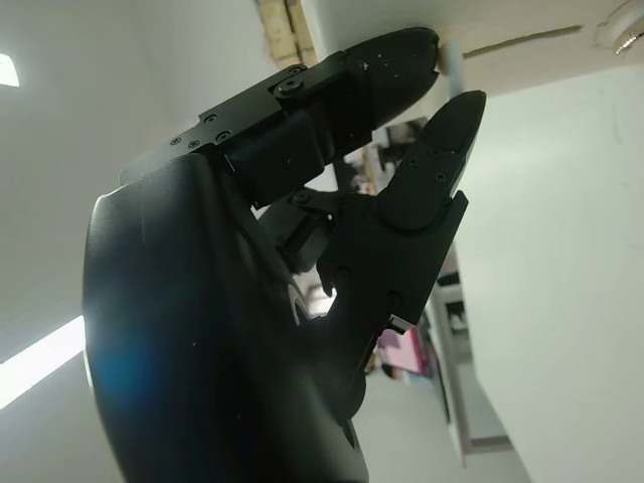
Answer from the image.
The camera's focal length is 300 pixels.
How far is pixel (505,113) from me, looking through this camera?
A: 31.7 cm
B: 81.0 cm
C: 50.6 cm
A
